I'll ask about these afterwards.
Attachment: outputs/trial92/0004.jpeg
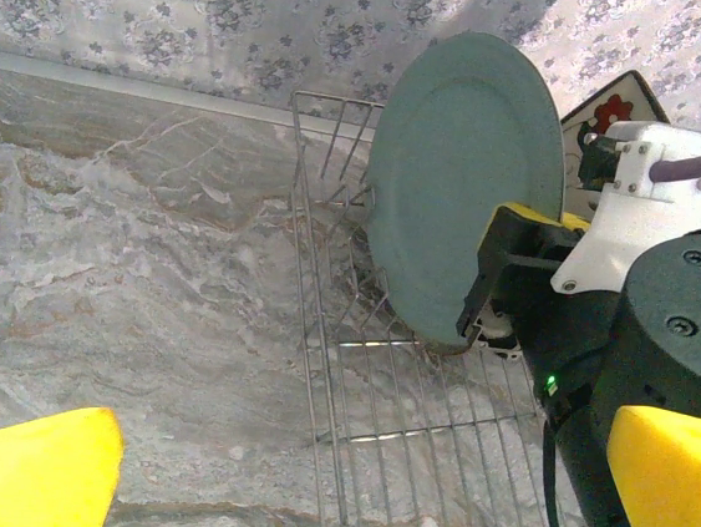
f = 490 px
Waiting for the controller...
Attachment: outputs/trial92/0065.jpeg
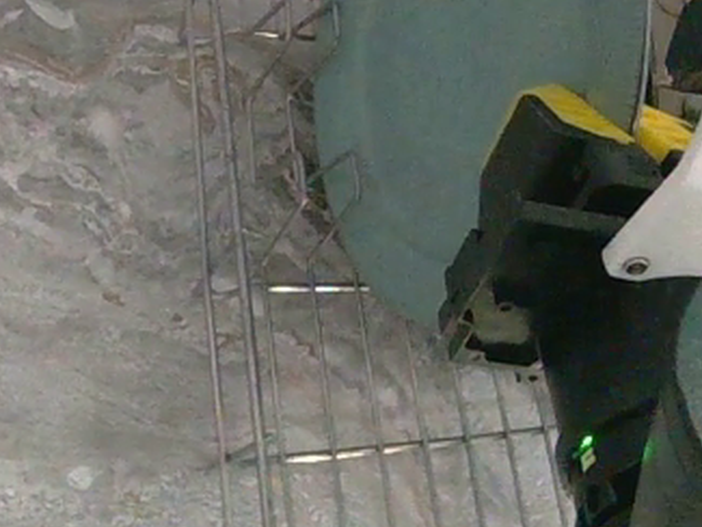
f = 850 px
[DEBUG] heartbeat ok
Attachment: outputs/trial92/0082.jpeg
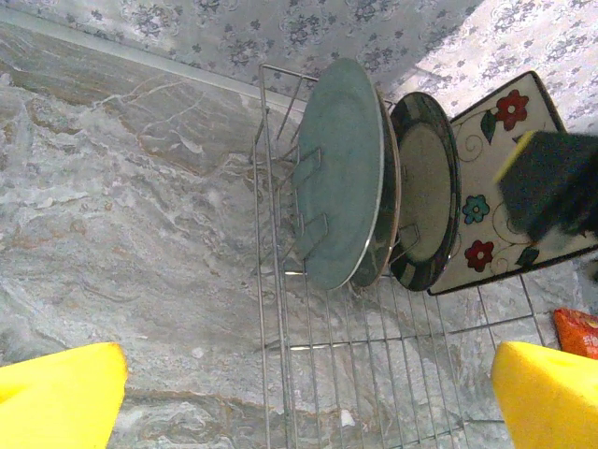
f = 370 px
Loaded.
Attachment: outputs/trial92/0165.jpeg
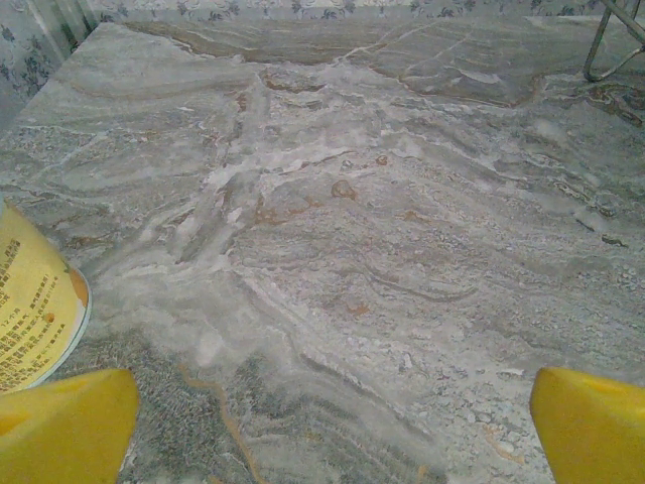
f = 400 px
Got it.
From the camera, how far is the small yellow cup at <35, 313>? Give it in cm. 14.9 centimetres
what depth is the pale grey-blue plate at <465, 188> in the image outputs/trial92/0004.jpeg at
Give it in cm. 35.7 centimetres
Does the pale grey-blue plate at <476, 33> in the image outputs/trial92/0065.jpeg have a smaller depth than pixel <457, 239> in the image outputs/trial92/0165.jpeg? nope
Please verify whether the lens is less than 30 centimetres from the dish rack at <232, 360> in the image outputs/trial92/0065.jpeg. nope
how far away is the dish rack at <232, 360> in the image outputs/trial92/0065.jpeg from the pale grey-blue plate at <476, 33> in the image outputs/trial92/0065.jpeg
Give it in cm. 19.9 centimetres
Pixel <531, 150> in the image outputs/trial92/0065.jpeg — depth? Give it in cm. 24.3 centimetres
